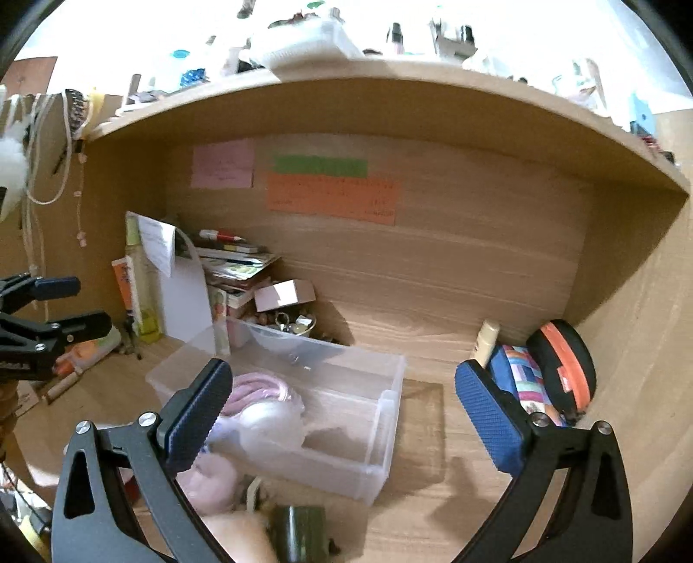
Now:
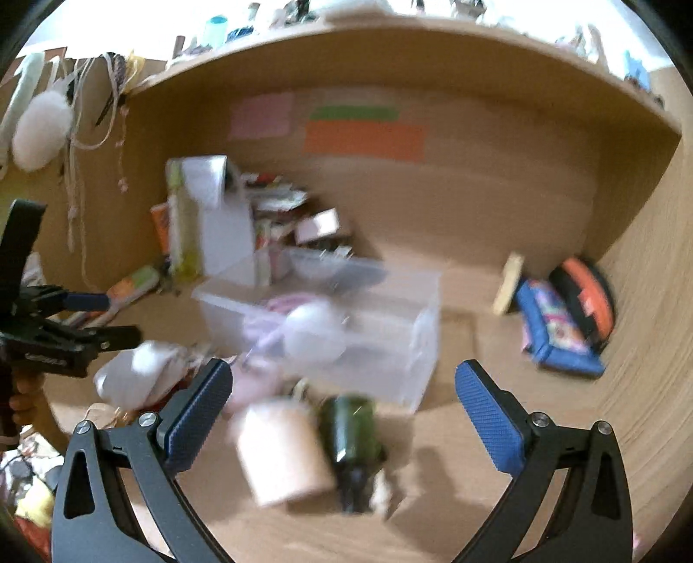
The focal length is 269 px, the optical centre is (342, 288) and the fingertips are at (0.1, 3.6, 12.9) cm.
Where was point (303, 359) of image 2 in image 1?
[259, 451]
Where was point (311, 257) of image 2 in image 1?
[271, 331]
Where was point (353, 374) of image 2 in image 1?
[310, 468]
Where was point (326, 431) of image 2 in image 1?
[278, 536]
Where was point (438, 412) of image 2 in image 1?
[396, 504]
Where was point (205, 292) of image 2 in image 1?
[160, 382]
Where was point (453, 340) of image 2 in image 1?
[418, 417]
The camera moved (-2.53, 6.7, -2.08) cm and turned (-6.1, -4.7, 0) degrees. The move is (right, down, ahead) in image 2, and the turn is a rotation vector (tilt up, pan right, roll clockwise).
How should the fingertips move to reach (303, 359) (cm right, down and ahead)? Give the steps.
Match in image 1: (259, 451)
Lens distortion: too large to triangulate
Depth by eye ~ 25.3 cm
Right of the camera ~ -3.7 cm
Down from the camera ~ 6.9 cm
Offset = (right, down, depth) - fingertips = (-3.7, 6.9, 25.3) - (0.1, 3.6, 12.9) = (-3.8, 3.3, 12.4) cm
Between the fingers? no
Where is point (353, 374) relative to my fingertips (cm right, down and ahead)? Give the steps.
Match in image 1: (310, 468)
Lens distortion: too large to triangulate
Depth by eye ~ 24.0 cm
Right of the camera ~ 1.1 cm
Down from the camera ~ 8.0 cm
Offset = (right, down, depth) - fingertips = (1.1, 8.0, 24.0) - (0.1, 3.6, 12.9) = (1.0, 4.4, 11.1) cm
Between the fingers? no
